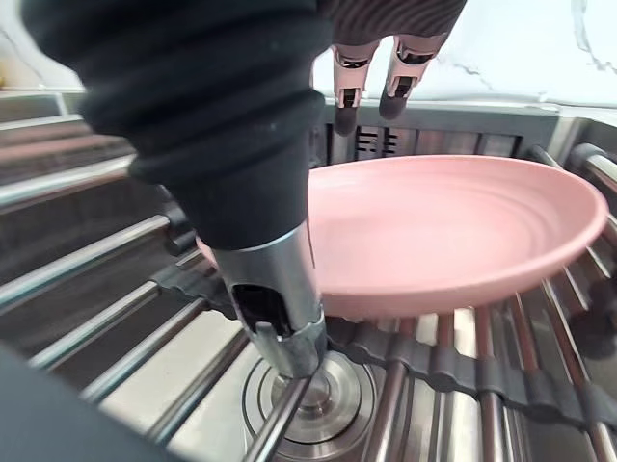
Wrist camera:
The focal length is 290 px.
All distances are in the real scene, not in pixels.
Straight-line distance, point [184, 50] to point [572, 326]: 14.4 cm.
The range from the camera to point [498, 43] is 35.8 cm.
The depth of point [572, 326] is 10.6 cm.
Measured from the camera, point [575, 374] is 9.2 cm away.
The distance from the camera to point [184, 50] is 3.5 cm.
